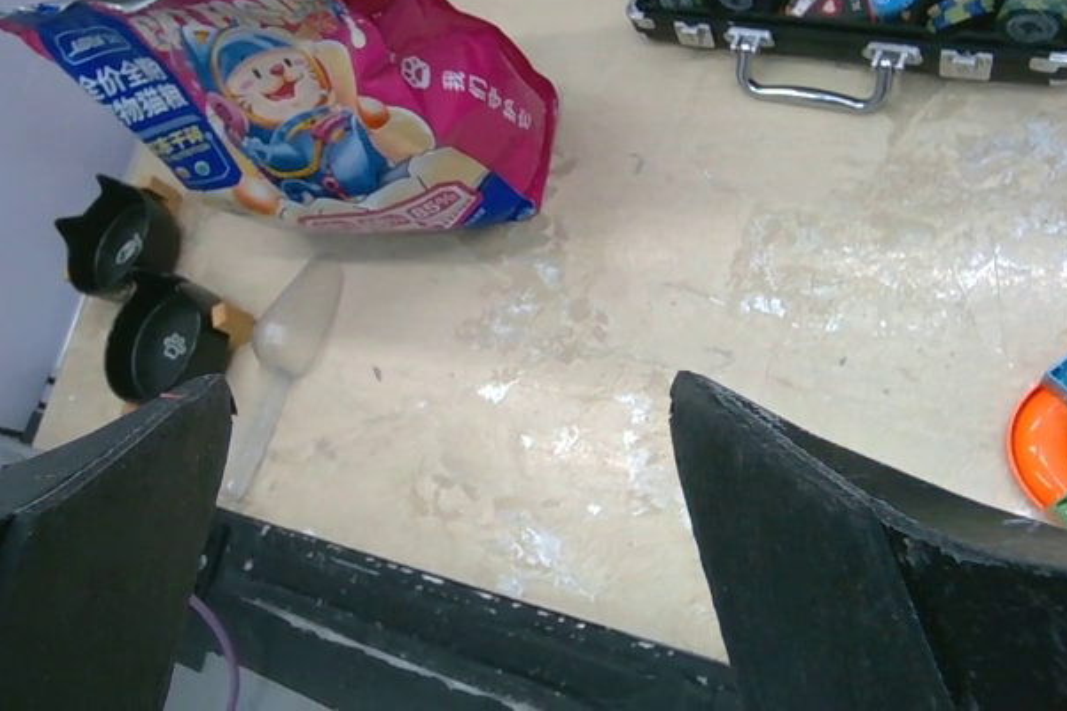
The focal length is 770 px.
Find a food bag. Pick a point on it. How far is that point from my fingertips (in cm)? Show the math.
Where the fingertips would meet: at (442, 433), depth ~ 14.8 cm
Food bag: at (335, 103), depth ~ 51.5 cm
Ahead = object depth - fingertip depth = 51.5 - 14.8 = 36.7 cm
Right of the fingertips ~ -7.6 cm
Down from the fingertips ~ -15.5 cm
Straight-line distance = sqrt(ahead**2 + right**2 + down**2) = sqrt(36.7**2 + (-7.6)**2 + (-15.5)**2) = 40.6 cm
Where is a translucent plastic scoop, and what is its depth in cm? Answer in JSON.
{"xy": [295, 325], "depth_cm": 70.9}
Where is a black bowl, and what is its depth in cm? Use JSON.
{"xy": [121, 236], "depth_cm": 84.4}
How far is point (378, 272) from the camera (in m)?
0.684
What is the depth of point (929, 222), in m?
0.482
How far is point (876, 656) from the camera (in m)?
0.074
